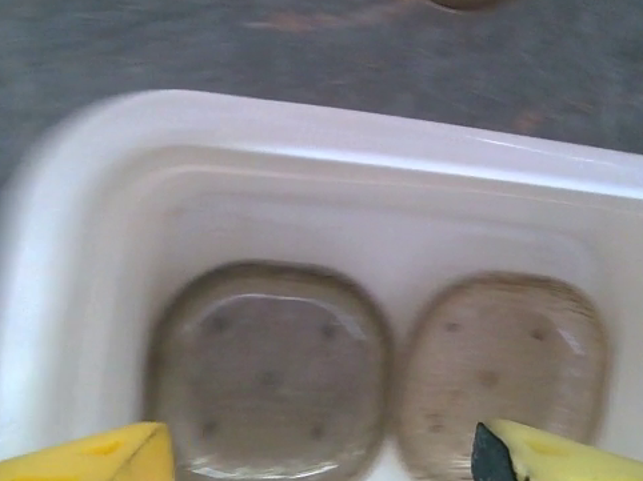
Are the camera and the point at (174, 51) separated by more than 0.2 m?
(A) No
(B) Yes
B

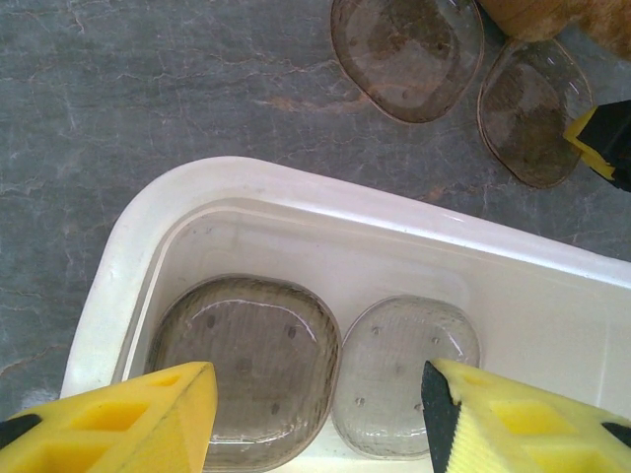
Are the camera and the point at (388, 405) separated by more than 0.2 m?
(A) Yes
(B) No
A

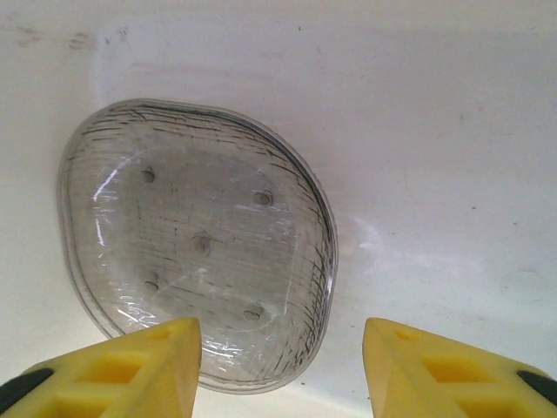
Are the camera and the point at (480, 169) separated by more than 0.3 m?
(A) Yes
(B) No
B

